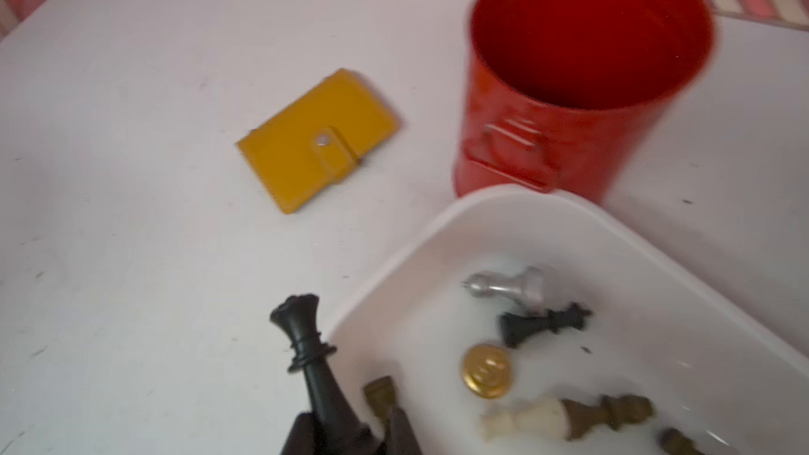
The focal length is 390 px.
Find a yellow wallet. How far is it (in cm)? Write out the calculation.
Position in the image: (302, 152)
Opposite edges: (261, 181), (376, 98)
Apparent span = sqrt((376 - 261)^2 + (181 - 98)^2) = 142 px
True span: about 10.7 cm
Distance = focal length * true span / apparent span = 390 * 10.7 / 142 = 29.4 cm
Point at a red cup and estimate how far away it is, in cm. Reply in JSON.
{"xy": [593, 31], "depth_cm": 20.2}
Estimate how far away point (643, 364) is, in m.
0.20
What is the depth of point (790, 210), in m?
0.23
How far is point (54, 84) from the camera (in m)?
0.42
